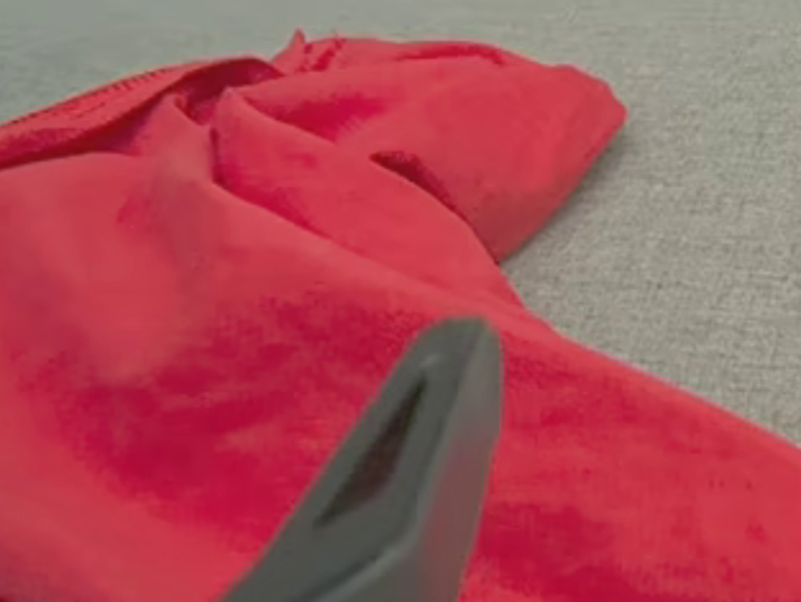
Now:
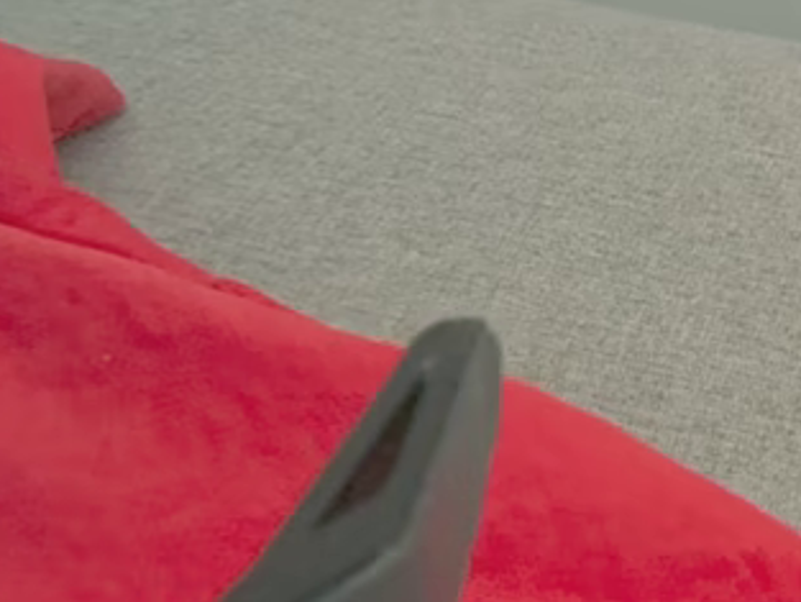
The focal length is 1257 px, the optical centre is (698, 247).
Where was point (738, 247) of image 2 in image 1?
out of view
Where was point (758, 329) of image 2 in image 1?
out of view
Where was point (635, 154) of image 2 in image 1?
out of view
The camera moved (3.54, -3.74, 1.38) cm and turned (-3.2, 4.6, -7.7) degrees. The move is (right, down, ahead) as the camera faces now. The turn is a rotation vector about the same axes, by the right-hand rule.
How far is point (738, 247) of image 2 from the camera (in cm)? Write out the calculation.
Same point in image 1: out of view, so can't triangulate
Estimated depth ≈ 31.2 cm
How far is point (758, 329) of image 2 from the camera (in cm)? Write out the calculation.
Same point in image 1: out of view, so can't triangulate
Estimated depth ≈ 28.7 cm
